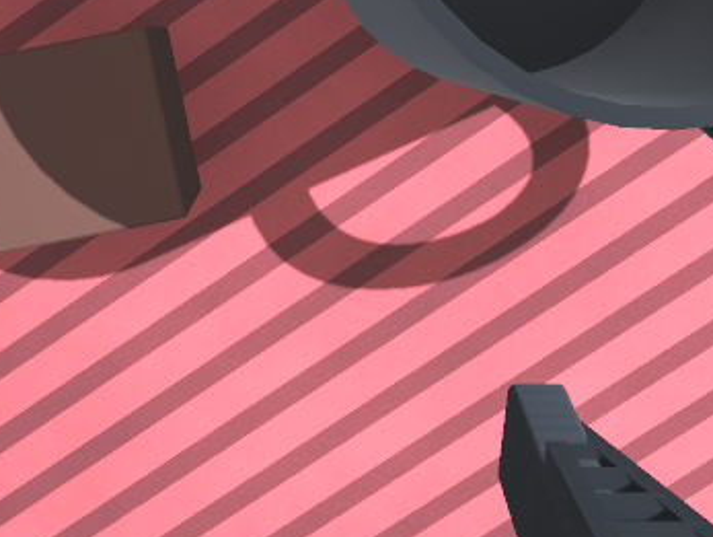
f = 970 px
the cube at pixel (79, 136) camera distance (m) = 0.186
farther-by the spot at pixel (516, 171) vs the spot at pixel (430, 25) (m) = 0.109
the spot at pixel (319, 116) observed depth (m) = 0.227
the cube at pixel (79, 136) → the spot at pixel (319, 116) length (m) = 0.062
